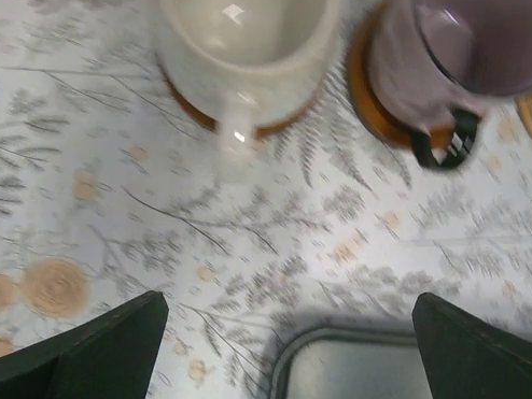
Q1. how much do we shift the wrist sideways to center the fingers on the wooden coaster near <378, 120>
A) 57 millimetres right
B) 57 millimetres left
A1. A) 57 millimetres right

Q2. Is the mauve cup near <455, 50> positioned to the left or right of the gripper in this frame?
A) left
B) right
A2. B) right

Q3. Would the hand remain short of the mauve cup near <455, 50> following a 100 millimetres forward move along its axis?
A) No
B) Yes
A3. B) Yes

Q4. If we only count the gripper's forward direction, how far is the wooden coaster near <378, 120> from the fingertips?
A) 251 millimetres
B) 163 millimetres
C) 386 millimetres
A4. B) 163 millimetres

